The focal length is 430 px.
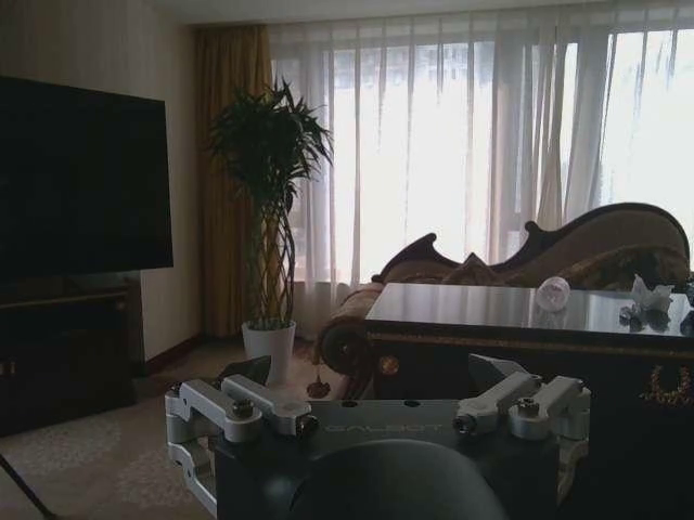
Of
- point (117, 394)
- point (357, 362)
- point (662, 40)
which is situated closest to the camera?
point (357, 362)

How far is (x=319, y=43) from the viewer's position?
2.962 m

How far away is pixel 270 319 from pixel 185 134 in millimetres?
1425

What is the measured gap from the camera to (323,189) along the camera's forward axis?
3.100 m

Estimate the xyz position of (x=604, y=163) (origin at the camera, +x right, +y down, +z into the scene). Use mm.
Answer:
(1691, -664, 2762)

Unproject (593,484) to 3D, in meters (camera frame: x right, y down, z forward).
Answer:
(0.497, 0.444, 0.844)

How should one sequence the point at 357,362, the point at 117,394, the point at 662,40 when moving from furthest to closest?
1. the point at 662,40
2. the point at 117,394
3. the point at 357,362

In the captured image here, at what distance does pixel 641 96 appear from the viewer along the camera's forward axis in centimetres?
267.0

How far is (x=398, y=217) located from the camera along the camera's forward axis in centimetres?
303.0

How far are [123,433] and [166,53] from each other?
2.238 metres

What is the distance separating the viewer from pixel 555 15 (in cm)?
268.6

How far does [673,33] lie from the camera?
259.4 centimetres

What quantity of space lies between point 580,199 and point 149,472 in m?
2.893

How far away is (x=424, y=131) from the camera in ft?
9.581

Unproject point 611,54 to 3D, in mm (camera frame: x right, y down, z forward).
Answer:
(1680, -1331, 2672)

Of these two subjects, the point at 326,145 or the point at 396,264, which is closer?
the point at 396,264

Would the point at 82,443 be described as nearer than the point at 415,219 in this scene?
Yes

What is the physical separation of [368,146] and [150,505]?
2415mm

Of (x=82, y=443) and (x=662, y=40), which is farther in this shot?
(x=662, y=40)

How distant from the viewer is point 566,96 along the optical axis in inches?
108.12

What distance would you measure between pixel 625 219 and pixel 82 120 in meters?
2.789

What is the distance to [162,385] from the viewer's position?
7.920ft

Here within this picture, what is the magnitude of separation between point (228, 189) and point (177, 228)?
18.05 inches
